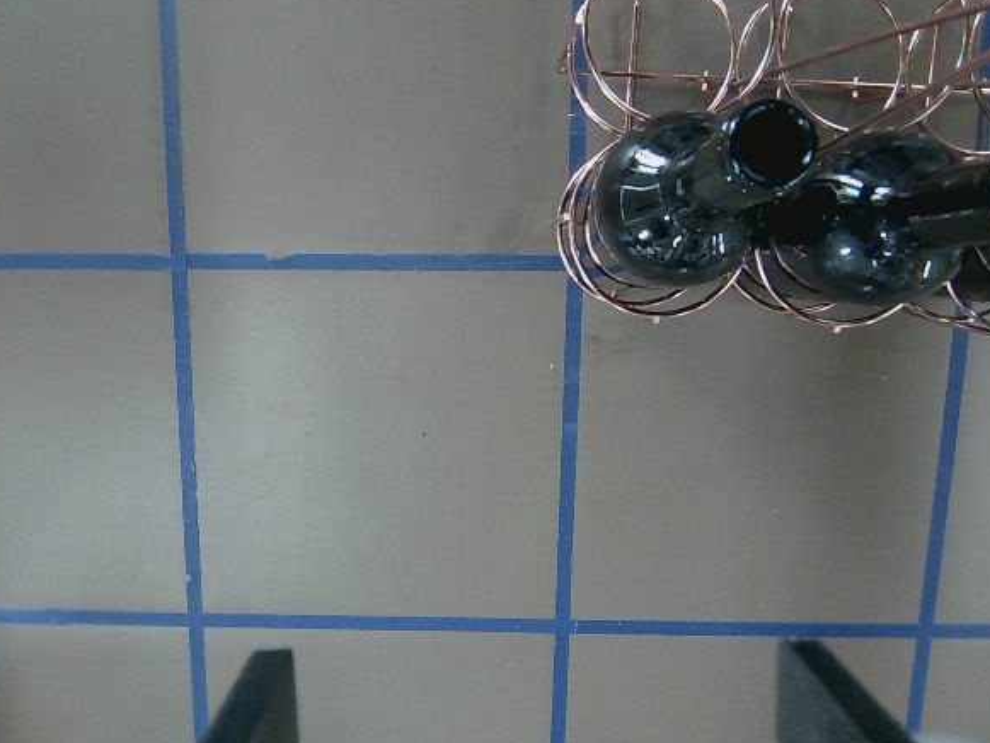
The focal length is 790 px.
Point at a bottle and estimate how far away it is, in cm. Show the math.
Pixel: (880, 229)
Edge pixels: (889, 132), (889, 304)
Span in the image = 304 - 132 = 172 px
Actual span ≈ 6.8 cm
Depth = focal length * actual span / span in the image = 790 * 6.8 / 172 = 31.2 cm
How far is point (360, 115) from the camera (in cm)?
46.9
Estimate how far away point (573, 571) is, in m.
0.514
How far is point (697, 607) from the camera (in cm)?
51.5
